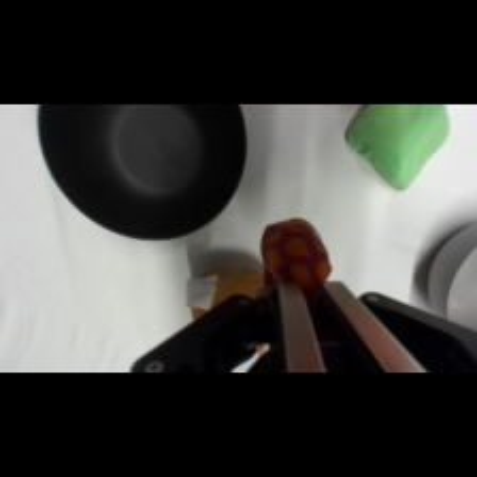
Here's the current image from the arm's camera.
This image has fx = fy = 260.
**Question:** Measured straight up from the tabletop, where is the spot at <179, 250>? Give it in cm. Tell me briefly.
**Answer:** Relative to the tabletop, the height of the spot at <179, 250> is 0.0 cm.

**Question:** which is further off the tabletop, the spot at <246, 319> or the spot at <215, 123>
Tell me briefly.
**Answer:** Of the spot at <246, 319> and the spot at <215, 123>, the spot at <246, 319> is higher.

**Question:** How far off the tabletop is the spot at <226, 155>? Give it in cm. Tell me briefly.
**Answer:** Measured up from the tabletop, the spot at <226, 155> is at 3.2 cm.

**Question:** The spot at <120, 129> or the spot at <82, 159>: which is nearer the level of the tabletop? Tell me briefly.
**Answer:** The one that's lower is the spot at <120, 129>.

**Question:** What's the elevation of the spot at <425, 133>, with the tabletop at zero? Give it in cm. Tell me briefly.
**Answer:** Measured up from the tabletop, the spot at <425, 133> is at 4.3 cm.

